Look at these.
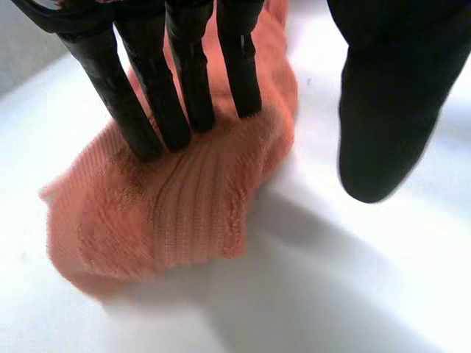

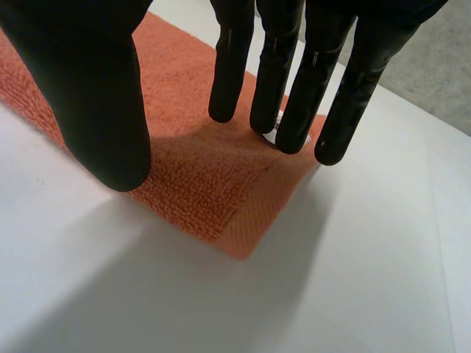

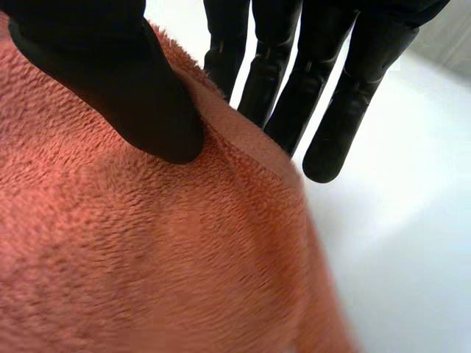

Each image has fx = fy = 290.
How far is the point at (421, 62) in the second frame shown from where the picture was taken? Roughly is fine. 51 cm
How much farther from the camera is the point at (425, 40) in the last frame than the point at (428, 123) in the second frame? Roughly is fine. 8 cm
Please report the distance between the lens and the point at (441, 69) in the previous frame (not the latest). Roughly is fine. 50 cm
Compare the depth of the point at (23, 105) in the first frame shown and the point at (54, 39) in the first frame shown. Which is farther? the point at (54, 39) in the first frame shown
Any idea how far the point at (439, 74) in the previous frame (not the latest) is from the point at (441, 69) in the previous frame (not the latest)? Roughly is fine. 1 cm
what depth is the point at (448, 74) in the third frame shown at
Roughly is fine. 54 cm
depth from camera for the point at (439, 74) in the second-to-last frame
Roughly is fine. 50 cm
